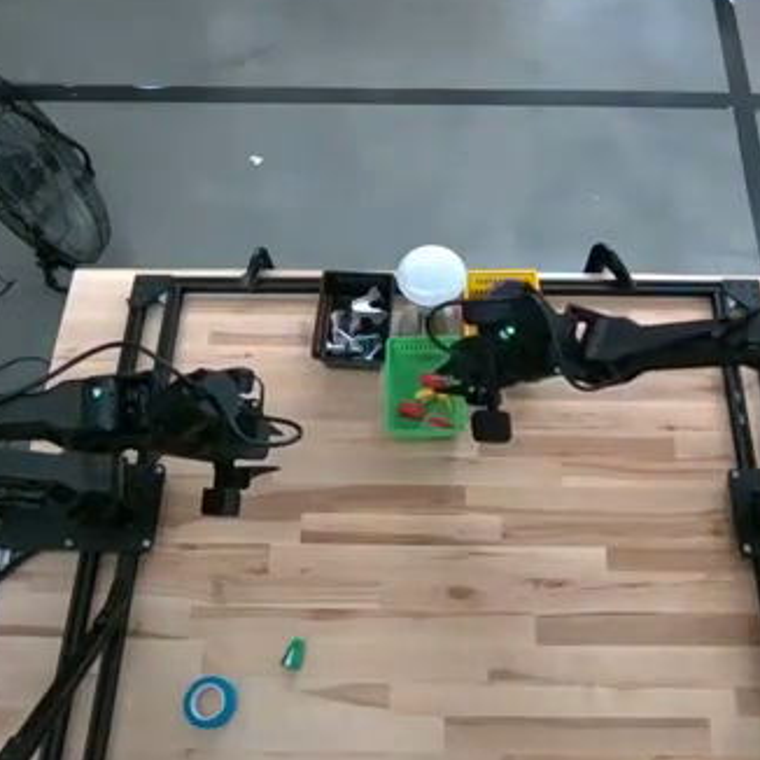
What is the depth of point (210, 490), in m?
0.89
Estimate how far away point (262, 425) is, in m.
0.86
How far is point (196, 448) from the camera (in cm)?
84.7
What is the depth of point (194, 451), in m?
0.85
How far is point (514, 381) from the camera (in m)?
0.93
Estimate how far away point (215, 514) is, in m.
0.88
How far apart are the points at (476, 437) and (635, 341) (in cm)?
23.2
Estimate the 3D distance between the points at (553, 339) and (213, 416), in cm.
38.5
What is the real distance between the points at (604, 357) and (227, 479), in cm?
46.6
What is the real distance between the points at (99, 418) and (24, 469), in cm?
18.2
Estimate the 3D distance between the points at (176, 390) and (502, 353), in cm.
38.6
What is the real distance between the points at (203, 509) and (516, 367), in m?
0.41
